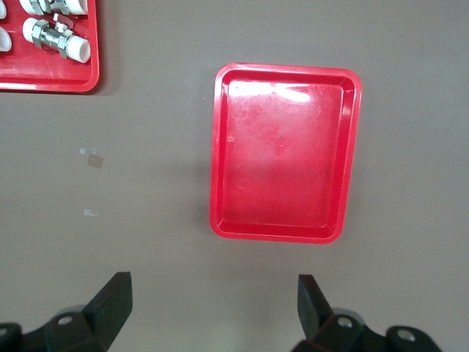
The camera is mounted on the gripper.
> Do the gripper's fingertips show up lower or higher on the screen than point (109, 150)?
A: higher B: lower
B
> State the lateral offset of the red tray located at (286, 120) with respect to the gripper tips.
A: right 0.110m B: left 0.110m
A
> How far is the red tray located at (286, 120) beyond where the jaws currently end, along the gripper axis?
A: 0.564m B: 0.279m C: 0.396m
C
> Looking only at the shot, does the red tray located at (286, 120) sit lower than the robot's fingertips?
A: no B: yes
A
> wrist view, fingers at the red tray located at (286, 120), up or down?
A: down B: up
B
